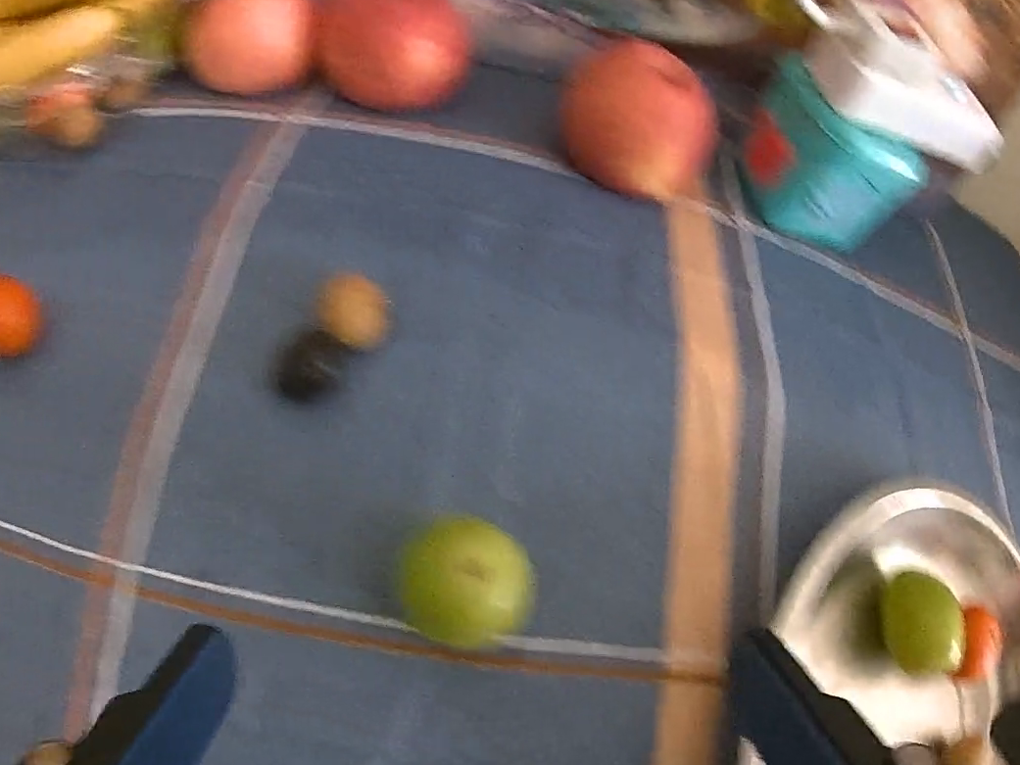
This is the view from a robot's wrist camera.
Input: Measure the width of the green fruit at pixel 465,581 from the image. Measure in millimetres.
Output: around 40 mm
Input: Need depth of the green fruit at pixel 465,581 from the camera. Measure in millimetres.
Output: around 156 mm
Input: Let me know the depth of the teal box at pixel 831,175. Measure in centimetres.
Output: around 25 cm
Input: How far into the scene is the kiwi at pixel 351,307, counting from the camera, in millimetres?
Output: around 209 mm
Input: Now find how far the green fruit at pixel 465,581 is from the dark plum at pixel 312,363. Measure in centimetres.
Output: around 10 cm
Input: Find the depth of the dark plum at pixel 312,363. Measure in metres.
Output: around 0.20 m
